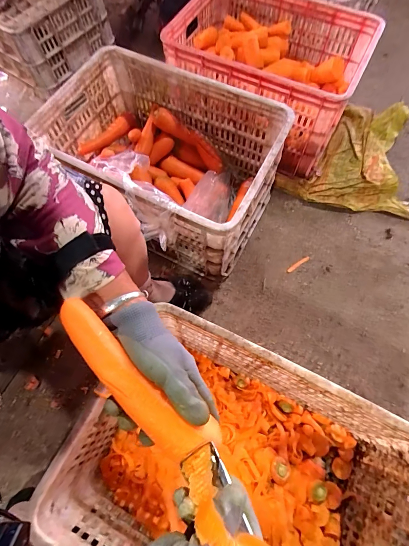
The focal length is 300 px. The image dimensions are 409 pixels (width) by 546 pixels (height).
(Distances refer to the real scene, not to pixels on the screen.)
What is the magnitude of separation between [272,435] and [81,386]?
0.445 meters

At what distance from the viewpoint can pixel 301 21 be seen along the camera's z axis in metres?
0.855

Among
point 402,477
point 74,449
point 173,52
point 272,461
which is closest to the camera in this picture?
point 74,449

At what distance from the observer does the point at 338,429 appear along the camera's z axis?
634 millimetres

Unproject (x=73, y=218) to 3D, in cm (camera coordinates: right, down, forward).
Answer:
(-13.4, -5.6, 30.6)

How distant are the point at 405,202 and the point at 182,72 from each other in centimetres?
71.2

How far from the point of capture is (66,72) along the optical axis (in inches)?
36.85

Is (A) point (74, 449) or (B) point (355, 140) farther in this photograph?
(B) point (355, 140)

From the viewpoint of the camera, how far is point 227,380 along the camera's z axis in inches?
26.93

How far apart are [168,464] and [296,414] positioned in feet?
0.957

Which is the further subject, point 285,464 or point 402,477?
point 285,464

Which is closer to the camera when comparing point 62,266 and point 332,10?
point 62,266

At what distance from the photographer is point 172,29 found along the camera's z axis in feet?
2.566

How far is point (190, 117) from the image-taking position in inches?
31.31

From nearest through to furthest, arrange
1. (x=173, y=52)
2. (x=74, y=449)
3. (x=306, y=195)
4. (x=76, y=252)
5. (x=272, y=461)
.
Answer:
(x=76, y=252) → (x=74, y=449) → (x=272, y=461) → (x=173, y=52) → (x=306, y=195)

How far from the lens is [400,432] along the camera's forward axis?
1.443 feet

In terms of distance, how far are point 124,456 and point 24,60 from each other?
3.545 ft

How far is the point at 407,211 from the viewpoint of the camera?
2.821ft

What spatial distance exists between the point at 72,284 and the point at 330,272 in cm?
68.8

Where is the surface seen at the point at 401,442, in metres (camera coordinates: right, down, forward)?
(0.328, 0.282, 0.498)

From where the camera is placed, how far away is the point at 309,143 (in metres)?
0.801

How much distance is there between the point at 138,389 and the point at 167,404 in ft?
0.100

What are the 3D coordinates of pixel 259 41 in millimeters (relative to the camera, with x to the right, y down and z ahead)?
(152, -641, 829)
